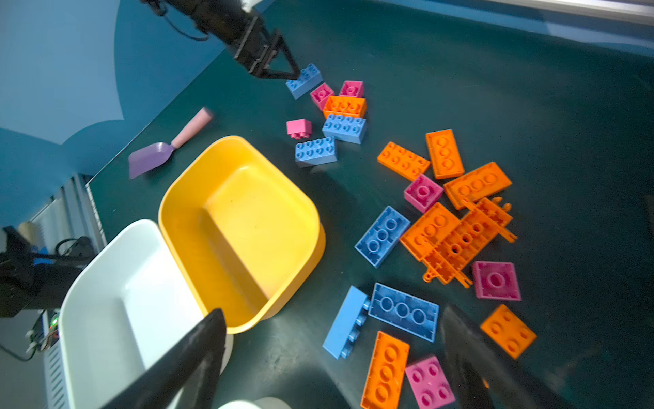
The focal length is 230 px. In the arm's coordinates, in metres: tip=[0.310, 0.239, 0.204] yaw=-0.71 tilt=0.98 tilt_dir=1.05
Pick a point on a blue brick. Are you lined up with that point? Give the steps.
Blue brick: at (378, 242)
Where the gripper would land if it went straight down: (372, 318)
Gap right in the image ≈ 0.016 m
Gap up in the image ≈ 0.076 m
Image right, in the arm's axes = (cos(yaw), sin(yaw)) = (cos(-0.71), sin(-0.71)) = (0.758, -0.652)
Image up, in the arm's axes = (-sin(yaw), cos(yaw)) = (0.652, 0.758)
Move = gap right · image right + gap up · image up = 0.016 · (0.758, -0.652) + 0.076 · (0.652, 0.758) = (0.062, 0.047) m
New position = tip + move = (0.310, 0.239) + (0.062, 0.047) = (0.372, 0.286) m
Length of the move = √(0.062² + 0.047²) = 0.078 m
Lined up (within 0.02 m)? 0.078 ≥ 0.02, so no
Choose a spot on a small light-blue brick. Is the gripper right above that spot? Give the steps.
Small light-blue brick: at (351, 318)
Where the gripper would land if it went straight down: (372, 318)
Gap right in the image ≈ -0.018 m
Gap up in the image ≈ 0.000 m
Image right, in the arm's axes = (cos(yaw), sin(yaw)) = (cos(-0.71), sin(-0.71)) = (0.758, -0.652)
Image up, in the arm's axes = (-sin(yaw), cos(yaw)) = (0.652, 0.758)
Move = gap right · image right + gap up · image up = -0.018 · (0.758, -0.652) + 0.000 · (0.652, 0.758) = (-0.014, 0.012) m
New position = tip + move = (0.310, 0.239) + (-0.014, 0.012) = (0.296, 0.251) m
Length of the move = √((-0.014)² + 0.012²) = 0.018 m
Lined up (within 0.02 m)? 0.018 < 0.02, so yes
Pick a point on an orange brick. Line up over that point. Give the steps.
Orange brick: at (502, 326)
Where the gripper would land if it went straight down: (372, 318)
Gap right in the image ≈ 0.124 m
Gap up in the image ≈ -0.007 m
Image right, in the arm's axes = (cos(yaw), sin(yaw)) = (cos(-0.71), sin(-0.71)) = (0.758, -0.652)
Image up, in the arm's axes = (-sin(yaw), cos(yaw)) = (0.652, 0.758)
Move = gap right · image right + gap up · image up = 0.124 · (0.758, -0.652) + (-0.007) · (0.652, 0.758) = (0.089, -0.086) m
New position = tip + move = (0.310, 0.239) + (0.089, -0.086) = (0.399, 0.153) m
Length of the move = √(0.089² + (-0.086)²) = 0.124 m
Lined up before the move (within 0.02 m)? 0.124 ≥ 0.02, so no
